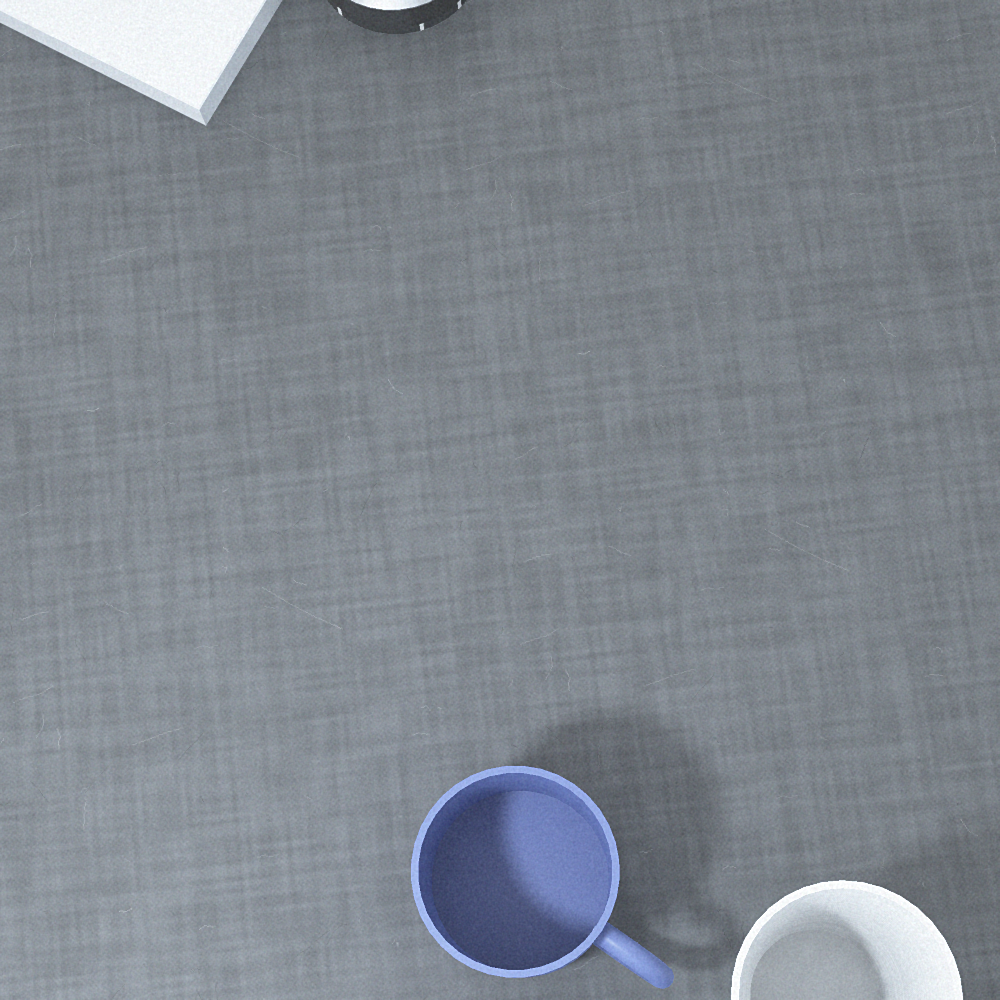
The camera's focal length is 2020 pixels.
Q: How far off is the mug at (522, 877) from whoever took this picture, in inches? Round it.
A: The camera sees the mug at (522, 877) at a depth of 36 inches.
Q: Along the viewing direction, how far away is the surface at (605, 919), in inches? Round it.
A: The camera is separated from the surface at (605, 919) by 33 inches.
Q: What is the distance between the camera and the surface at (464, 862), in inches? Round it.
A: The range from the camera to the surface at (464, 862) is 36 inches.
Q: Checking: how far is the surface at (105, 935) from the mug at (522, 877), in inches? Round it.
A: The estimated distance from the mug at (522, 877) to the surface at (105, 935) is 8 inches.
